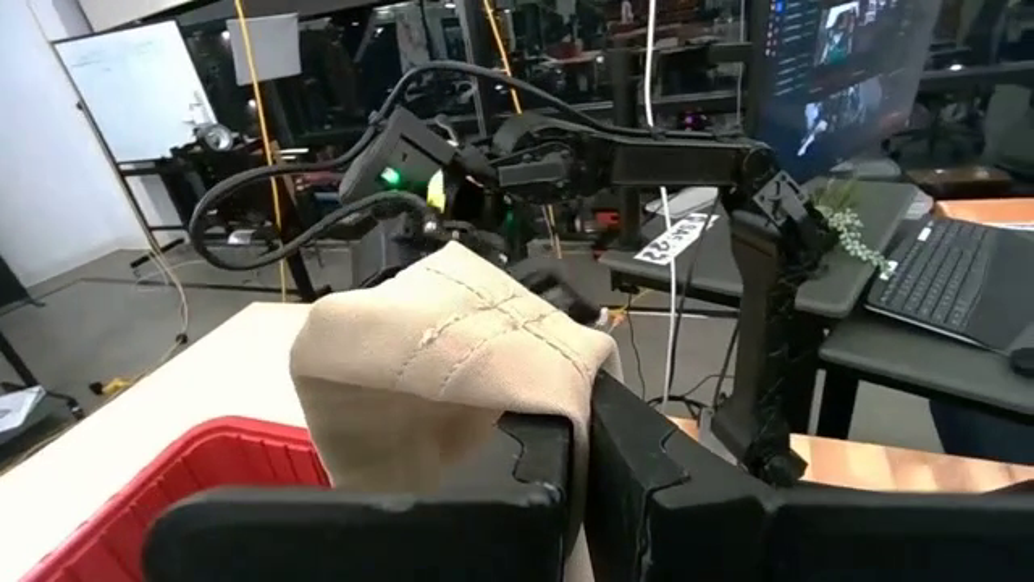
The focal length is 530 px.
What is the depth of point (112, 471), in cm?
90.1
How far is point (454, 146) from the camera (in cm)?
37.8
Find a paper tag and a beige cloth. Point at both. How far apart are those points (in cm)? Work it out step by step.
Paper tag: at (666, 248), depth ≈ 104.8 cm
Beige cloth: at (432, 350), depth ≈ 9.5 cm
Difference across the image ≈ 32.4 cm
Depth difference = 104.8 − 9.5 = 95.3 cm
Distance = √(difference across the image² + depth difference²) = √(32.4² + 95.3²) = 100.7 cm
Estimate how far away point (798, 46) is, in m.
0.738
